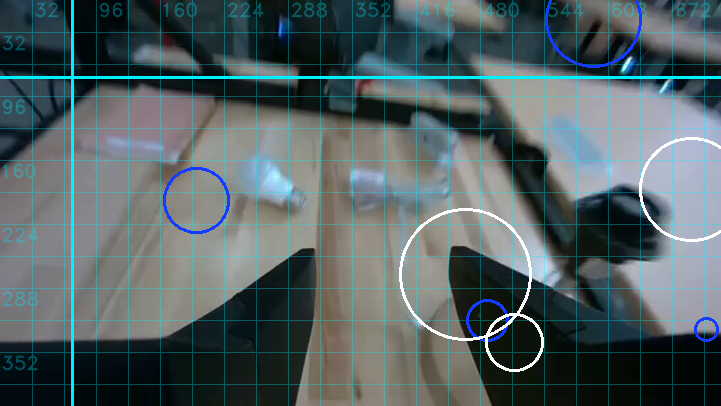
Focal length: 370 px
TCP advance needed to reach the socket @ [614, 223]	0.10m.
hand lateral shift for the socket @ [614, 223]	Right by 0.14m.
